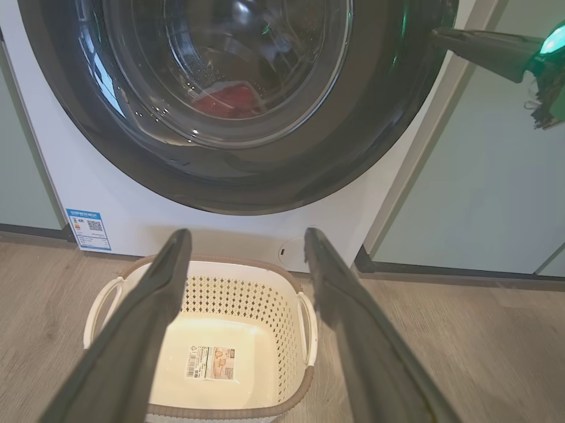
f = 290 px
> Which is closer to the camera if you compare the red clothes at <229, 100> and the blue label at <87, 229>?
Weighing the red clothes at <229, 100> against the blue label at <87, 229> for camera distance, the nearer is the red clothes.
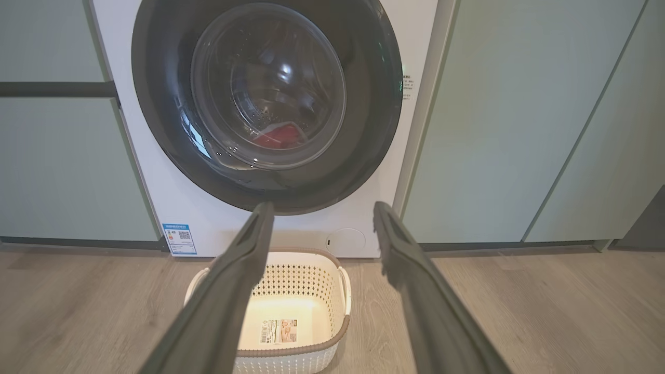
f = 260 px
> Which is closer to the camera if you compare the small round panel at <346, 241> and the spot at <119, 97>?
Weighing the small round panel at <346, 241> against the spot at <119, 97> for camera distance, the nearer is the spot at <119, 97>.
